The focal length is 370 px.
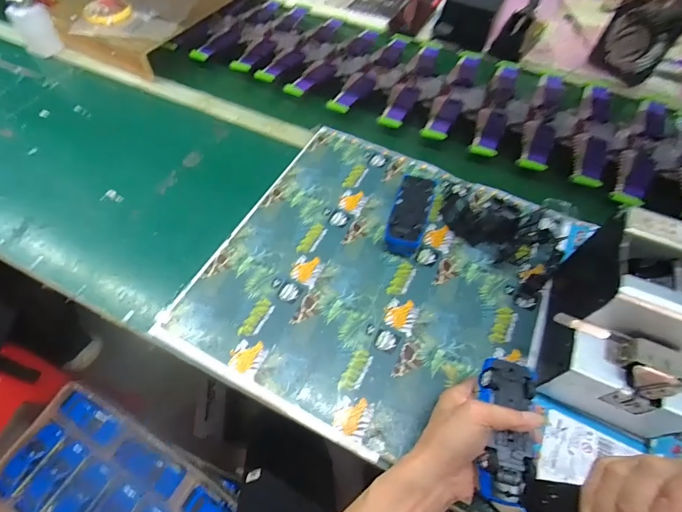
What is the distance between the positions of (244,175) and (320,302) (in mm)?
263

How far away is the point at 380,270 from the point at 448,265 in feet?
0.325

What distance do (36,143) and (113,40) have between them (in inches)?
9.62

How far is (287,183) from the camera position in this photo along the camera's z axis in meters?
0.608

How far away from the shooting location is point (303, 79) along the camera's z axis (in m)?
0.753

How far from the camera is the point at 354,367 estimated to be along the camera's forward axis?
44.4 cm

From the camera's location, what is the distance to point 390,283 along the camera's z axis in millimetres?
517

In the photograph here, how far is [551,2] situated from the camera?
1.045 metres

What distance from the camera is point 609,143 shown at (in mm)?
709

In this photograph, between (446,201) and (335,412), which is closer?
(335,412)

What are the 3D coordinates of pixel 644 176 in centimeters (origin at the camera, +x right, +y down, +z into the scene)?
(51.8, -13.3, 68.3)

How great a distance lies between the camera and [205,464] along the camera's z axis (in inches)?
28.31

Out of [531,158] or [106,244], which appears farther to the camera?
[531,158]

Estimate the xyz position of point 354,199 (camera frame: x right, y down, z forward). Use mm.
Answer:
(20, -88, 601)

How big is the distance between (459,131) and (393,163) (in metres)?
0.130

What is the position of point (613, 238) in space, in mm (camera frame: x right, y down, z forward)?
(286, -16, 414)

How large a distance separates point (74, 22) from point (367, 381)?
0.921 m

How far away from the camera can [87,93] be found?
705 millimetres

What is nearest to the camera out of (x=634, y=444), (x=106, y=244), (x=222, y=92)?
(x=634, y=444)

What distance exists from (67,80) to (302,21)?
0.513m

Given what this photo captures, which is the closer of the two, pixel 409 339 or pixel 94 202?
pixel 409 339

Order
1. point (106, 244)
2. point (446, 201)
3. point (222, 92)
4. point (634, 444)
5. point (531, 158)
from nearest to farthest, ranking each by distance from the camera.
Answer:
point (634, 444) → point (106, 244) → point (446, 201) → point (531, 158) → point (222, 92)

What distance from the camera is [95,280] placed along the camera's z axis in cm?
48.5
